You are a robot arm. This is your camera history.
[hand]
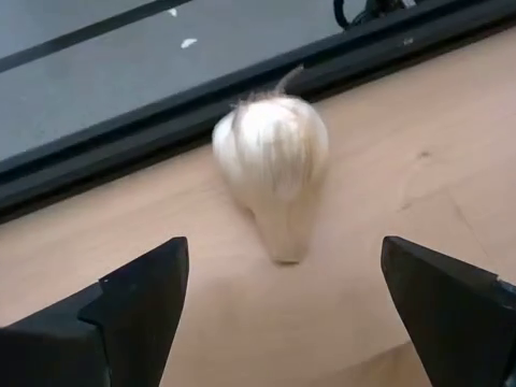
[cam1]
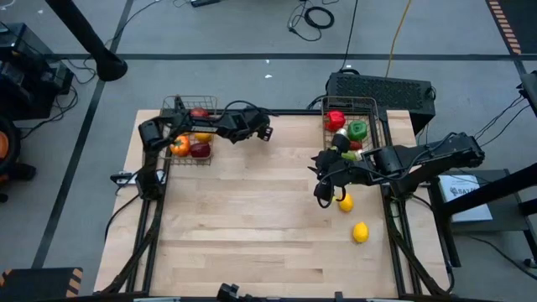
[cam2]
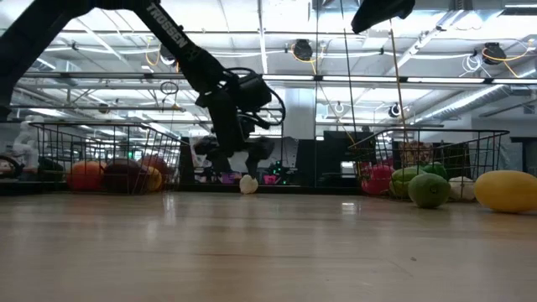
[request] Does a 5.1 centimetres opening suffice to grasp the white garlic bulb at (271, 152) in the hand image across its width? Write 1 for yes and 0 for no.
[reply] 1
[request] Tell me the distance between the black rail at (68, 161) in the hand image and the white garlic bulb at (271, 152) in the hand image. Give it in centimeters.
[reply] 9 centimetres or so.
